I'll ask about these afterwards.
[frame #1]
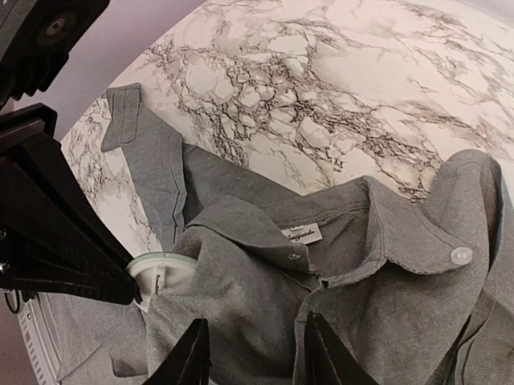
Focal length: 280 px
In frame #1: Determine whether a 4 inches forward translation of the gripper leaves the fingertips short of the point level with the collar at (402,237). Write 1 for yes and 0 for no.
0

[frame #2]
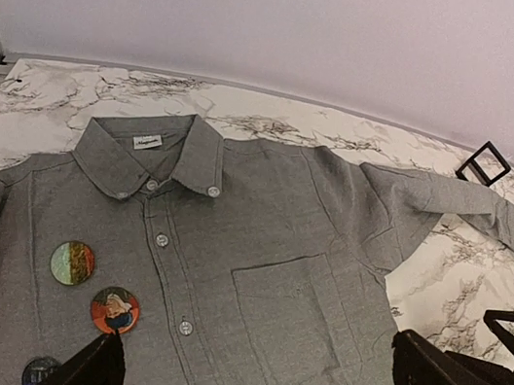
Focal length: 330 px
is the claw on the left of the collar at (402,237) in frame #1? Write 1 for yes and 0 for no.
1

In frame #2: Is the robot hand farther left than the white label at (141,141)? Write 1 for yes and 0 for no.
0

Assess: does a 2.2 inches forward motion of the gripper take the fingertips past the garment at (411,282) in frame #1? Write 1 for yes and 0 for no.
1

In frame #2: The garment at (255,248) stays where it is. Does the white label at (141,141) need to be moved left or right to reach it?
Right.

